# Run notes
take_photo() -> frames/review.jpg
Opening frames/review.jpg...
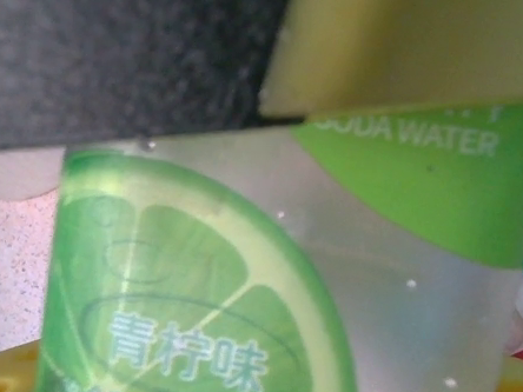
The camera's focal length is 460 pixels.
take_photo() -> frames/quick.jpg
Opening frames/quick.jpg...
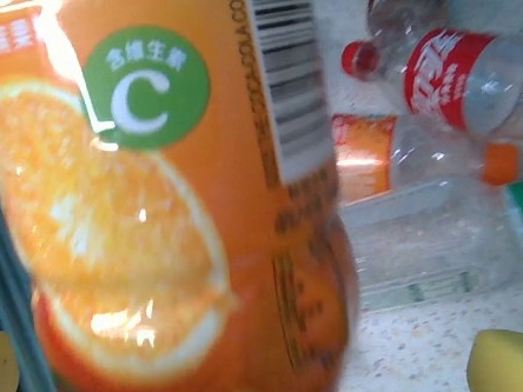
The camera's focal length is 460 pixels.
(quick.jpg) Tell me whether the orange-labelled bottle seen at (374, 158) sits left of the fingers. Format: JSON {"result": false}
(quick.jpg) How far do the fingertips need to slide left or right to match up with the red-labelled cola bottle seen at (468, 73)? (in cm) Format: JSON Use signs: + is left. {"left_cm": -13.5}
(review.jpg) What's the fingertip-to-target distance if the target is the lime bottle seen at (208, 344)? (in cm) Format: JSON {"result_cm": 4.3}
